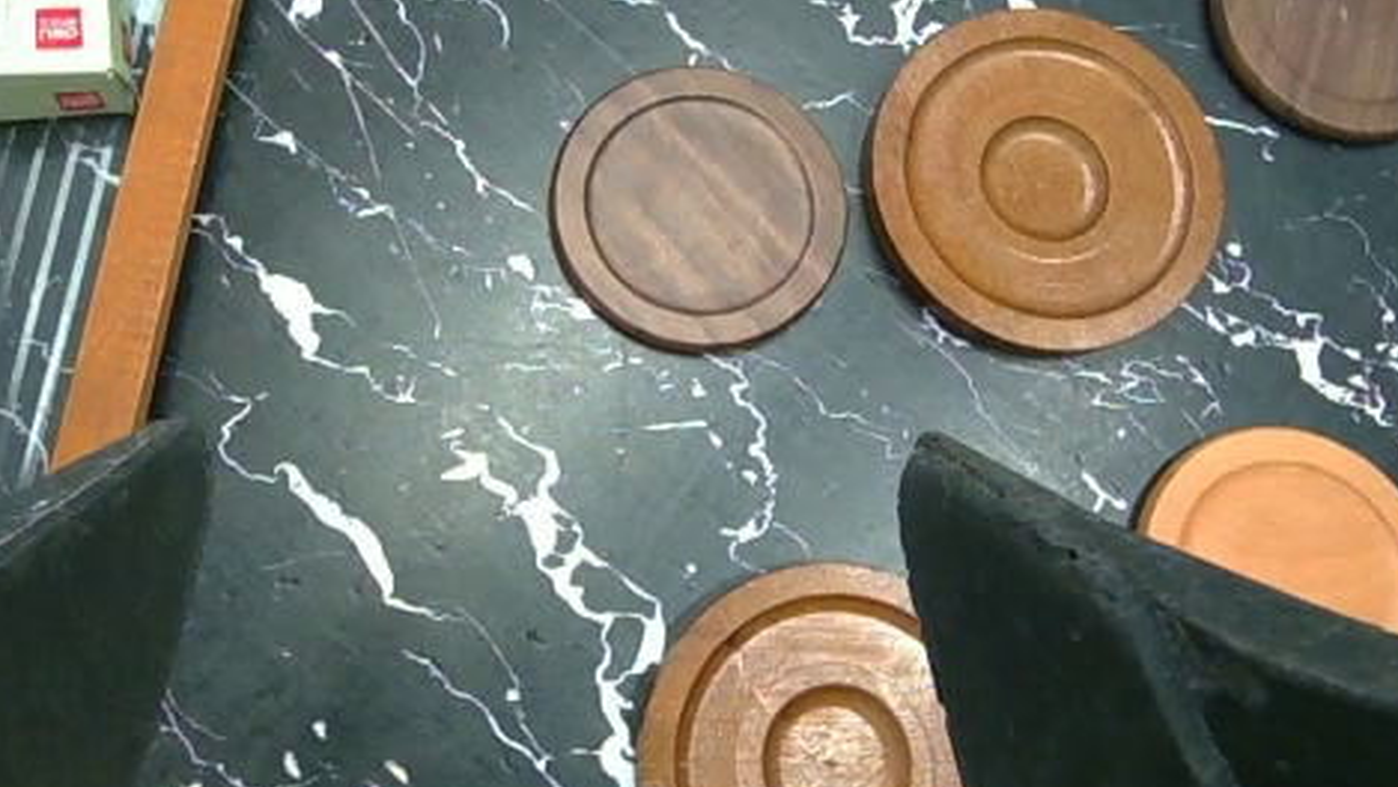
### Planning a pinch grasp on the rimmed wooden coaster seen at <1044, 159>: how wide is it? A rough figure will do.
Around 11 cm.

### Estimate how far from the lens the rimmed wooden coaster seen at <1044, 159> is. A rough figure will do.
Around 36 cm.

